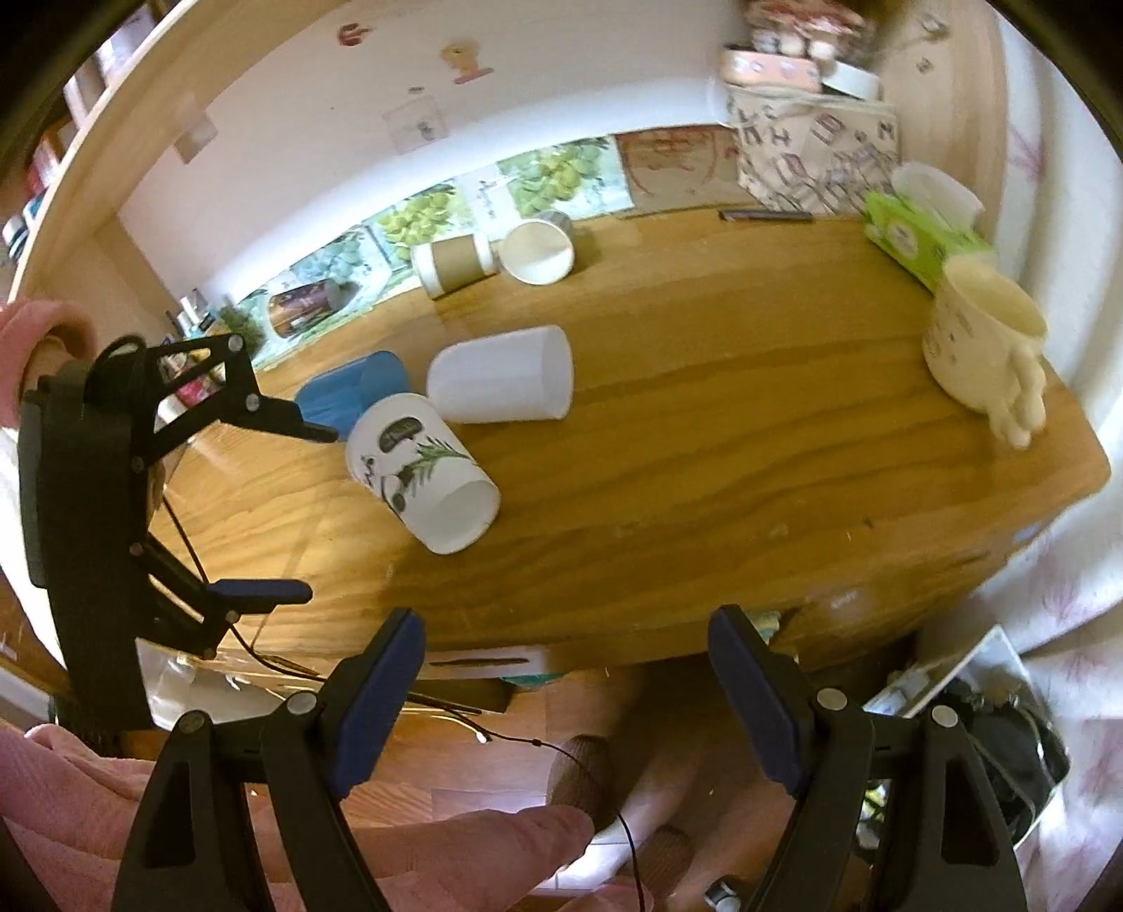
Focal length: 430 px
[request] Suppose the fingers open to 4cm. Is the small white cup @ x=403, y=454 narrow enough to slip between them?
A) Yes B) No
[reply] B)
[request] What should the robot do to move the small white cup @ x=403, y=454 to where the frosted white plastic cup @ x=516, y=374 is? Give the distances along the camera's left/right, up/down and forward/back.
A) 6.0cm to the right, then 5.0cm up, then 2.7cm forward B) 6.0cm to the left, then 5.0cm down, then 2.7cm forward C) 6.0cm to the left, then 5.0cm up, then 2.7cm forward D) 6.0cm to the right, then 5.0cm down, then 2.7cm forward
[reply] A)
